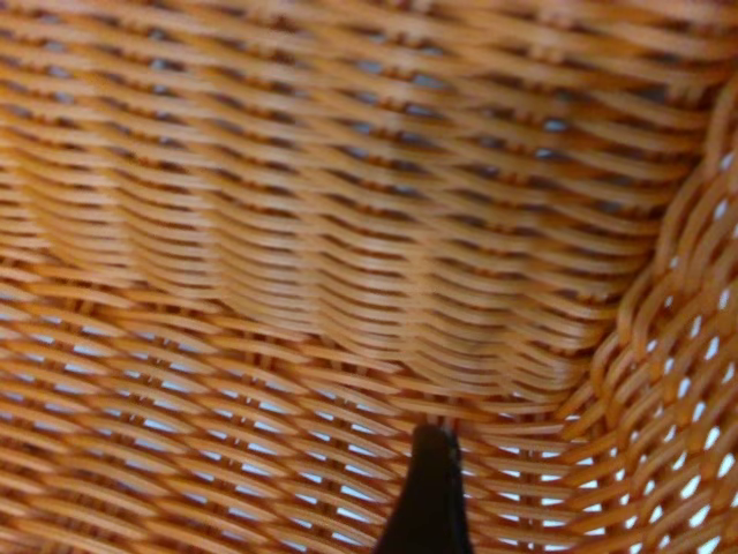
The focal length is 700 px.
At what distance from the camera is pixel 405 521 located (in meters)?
0.09

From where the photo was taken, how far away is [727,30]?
12.5 cm

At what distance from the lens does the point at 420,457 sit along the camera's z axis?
0.11 m

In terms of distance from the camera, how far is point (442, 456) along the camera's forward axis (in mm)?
110
